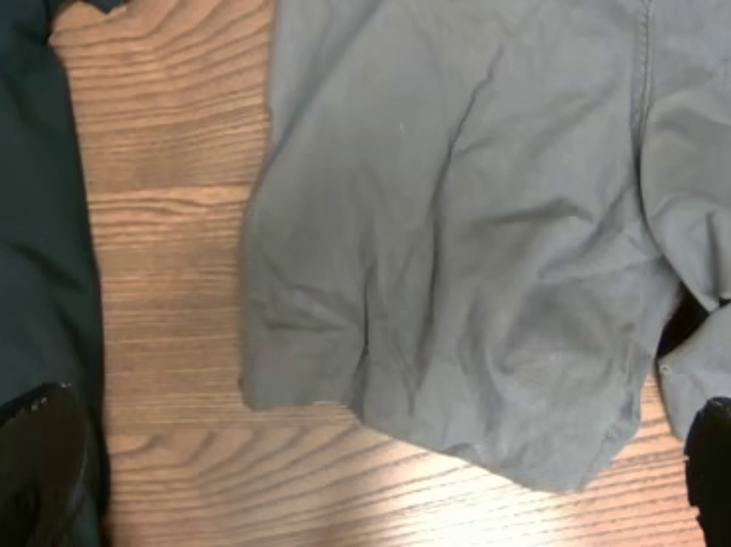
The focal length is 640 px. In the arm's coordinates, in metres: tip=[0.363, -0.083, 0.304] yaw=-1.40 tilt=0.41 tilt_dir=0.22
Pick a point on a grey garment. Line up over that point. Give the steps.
Grey garment: at (645, 71)
Spot straight below the gripper: (399, 226)
Gap right in the picture ≈ 0.152 m
Gap up in the picture ≈ 0.098 m
Picture right, in the arm's axes = (cos(yaw), sin(yaw)) = (cos(-1.40), sin(-1.40)) = (0.170, -0.985)
Picture up, in the arm's axes = (-sin(yaw), cos(yaw)) = (0.985, 0.170)
Move = gap right × picture right + gap up × picture up = 0.152 × (0.170, -0.985) + 0.098 × (0.985, 0.170) = (0.122, -0.133) m
New position = tip + move = (0.363, -0.083) + (0.122, -0.133) = (0.485, -0.216) m
Length of the move = √(0.122² + (-0.133)²) = 0.180 m
Lined up already (within 0.02 m)? 0.180 ≥ 0.02, so no
